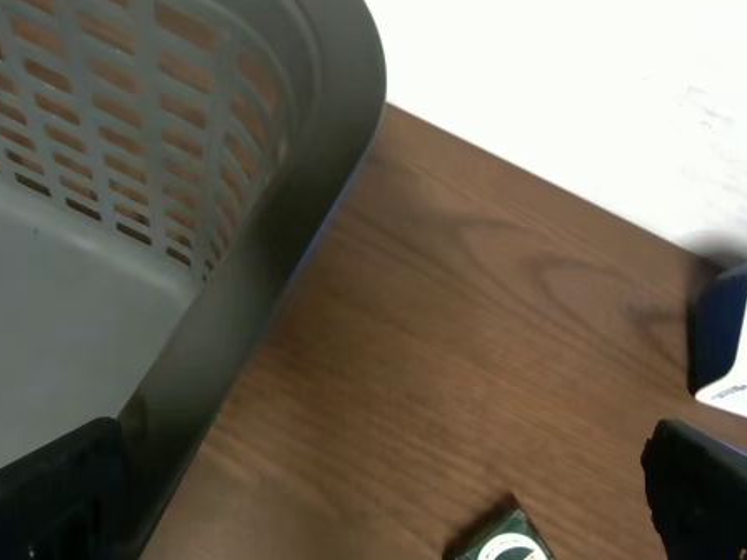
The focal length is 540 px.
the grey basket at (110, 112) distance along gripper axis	19.0 cm
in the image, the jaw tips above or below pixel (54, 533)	above
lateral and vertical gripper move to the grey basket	left 12.8 cm, up 2.3 cm
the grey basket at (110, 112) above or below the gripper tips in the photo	above
